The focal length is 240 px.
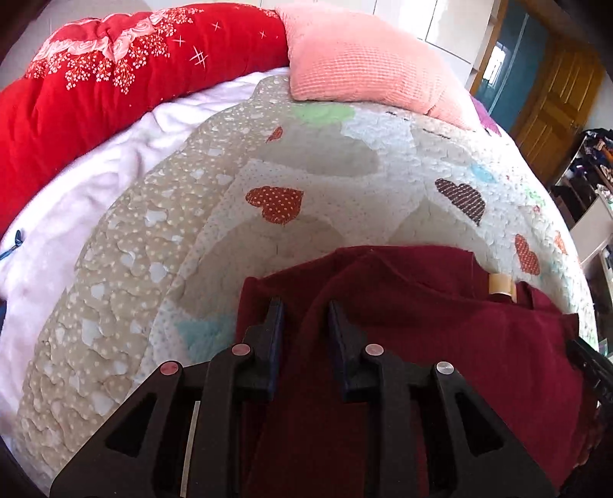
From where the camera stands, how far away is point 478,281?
15.2 cm

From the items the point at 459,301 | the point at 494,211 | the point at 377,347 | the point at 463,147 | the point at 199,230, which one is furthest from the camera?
the point at 463,147

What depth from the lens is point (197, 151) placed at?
207 mm

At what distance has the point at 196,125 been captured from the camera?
9.47 inches

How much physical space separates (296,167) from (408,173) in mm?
125

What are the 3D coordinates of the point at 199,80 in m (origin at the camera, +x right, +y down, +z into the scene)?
(-0.172, -0.282, 0.286)

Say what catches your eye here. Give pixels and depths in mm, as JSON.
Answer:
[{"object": "heart-patterned quilted bed", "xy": [345, 184], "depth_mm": 208}, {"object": "quilt", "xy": [326, 184], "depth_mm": 204}, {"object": "maroon garment", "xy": [441, 326], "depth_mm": 119}]

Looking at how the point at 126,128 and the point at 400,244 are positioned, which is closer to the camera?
the point at 400,244

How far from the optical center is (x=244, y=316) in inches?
4.81

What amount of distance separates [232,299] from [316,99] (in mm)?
307

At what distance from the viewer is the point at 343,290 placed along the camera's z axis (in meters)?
0.123

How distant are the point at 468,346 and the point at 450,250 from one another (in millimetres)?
77

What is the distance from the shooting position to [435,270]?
5.74 inches

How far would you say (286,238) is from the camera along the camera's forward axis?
0.165 meters

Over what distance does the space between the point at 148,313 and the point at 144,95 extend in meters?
0.297

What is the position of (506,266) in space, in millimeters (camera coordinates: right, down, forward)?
(213, 16, 180)

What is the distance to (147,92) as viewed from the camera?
0.707ft

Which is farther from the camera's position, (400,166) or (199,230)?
(400,166)
